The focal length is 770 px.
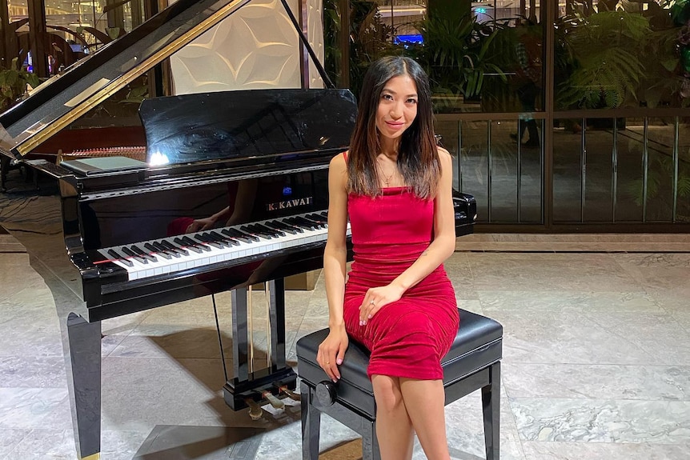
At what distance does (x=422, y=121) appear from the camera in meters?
2.23

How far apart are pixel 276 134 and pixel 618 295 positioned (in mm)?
2372

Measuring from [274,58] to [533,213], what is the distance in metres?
2.35

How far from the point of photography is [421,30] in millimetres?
5590

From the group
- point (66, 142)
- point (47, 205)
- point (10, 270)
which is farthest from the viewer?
point (10, 270)

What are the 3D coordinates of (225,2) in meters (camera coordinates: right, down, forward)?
(-0.42, -0.80, 2.69)

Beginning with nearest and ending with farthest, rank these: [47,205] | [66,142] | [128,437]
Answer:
[47,205] < [128,437] < [66,142]

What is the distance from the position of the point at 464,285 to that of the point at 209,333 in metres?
1.55

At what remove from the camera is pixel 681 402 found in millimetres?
2957

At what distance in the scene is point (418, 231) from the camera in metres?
2.25

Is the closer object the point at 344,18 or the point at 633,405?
the point at 633,405

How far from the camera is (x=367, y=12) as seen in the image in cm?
558

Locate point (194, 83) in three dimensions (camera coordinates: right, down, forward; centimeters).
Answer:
(-87, -85, 443)

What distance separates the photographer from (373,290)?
2133 mm

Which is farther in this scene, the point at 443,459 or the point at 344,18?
the point at 344,18

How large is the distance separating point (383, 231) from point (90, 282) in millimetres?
824

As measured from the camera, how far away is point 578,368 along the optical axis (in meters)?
3.29

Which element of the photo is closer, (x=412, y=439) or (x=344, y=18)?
(x=412, y=439)

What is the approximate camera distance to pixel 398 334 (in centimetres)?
198

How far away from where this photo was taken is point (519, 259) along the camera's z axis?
5.05 metres

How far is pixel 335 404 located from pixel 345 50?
12.6 feet

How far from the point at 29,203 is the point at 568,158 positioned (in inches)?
162

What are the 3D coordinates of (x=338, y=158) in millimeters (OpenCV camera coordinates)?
(-18, -214, 2273)
